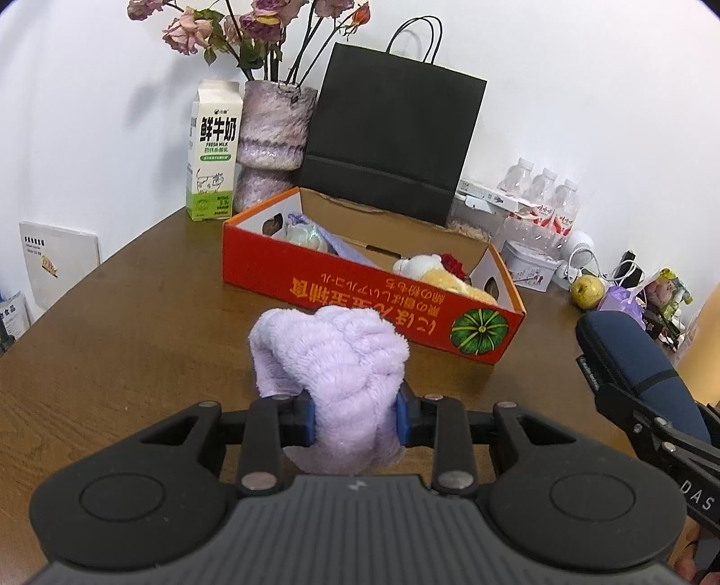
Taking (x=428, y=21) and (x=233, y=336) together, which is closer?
(x=233, y=336)

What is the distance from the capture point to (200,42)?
1.066 ft

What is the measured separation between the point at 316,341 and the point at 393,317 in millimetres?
211

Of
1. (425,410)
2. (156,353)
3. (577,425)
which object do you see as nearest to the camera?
(425,410)

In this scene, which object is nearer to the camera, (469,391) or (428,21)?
(469,391)

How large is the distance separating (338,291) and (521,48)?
23.92 inches

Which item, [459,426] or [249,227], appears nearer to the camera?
[459,426]

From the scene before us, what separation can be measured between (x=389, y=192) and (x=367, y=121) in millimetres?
123

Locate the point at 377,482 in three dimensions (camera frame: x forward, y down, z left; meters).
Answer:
(0.060, 0.036, -0.004)

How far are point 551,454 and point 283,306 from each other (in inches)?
12.34

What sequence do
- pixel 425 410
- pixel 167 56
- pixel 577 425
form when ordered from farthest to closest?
pixel 167 56, pixel 577 425, pixel 425 410

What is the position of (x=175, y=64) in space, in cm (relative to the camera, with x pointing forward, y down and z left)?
(48.9, -48.7, 37.8)

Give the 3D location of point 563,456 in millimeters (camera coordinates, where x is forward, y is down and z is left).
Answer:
(60, 36, -47)

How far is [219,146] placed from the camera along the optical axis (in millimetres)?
452

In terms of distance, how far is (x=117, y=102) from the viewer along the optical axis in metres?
0.515

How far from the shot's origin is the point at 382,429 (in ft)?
0.398

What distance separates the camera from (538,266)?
21.91 inches

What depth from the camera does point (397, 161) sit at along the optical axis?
500mm

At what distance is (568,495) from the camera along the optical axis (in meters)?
0.047

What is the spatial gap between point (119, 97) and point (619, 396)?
932 millimetres

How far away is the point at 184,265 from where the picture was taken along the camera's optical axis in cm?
37.3

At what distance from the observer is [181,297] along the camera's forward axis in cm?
31.8

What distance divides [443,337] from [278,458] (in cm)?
28.7
